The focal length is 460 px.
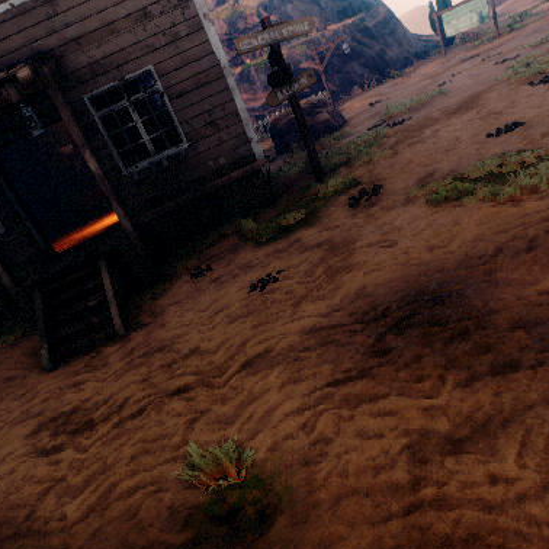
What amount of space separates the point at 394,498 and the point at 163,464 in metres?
1.92

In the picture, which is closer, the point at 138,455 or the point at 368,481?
the point at 368,481

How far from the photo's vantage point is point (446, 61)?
25.1 m

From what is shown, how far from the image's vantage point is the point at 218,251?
8992mm

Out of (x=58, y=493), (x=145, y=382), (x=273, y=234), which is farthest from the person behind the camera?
(x=273, y=234)

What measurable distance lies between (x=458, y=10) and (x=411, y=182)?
22387 millimetres

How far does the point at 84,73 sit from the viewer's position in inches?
358

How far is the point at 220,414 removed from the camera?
386cm

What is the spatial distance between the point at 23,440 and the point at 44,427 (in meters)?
0.23

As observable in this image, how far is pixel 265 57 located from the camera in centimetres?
2851

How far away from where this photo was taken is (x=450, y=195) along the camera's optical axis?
21.6 ft

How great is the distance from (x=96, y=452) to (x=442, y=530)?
3.13m

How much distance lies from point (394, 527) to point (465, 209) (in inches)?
186

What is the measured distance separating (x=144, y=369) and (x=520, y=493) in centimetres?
415

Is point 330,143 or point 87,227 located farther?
point 330,143

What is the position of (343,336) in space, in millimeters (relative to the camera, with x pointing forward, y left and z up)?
(4251, -635, -591)

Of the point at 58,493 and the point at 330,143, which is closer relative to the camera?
the point at 58,493

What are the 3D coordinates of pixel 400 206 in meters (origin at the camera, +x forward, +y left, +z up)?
(7.16, -1.88, 0.96)

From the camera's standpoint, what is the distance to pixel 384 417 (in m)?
3.04

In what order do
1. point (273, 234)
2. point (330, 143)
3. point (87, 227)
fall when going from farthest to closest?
1. point (330, 143)
2. point (87, 227)
3. point (273, 234)

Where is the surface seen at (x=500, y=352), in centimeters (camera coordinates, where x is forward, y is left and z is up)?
(328, -161, -57)

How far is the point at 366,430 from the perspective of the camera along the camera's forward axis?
9.80ft

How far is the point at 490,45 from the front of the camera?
2343 centimetres
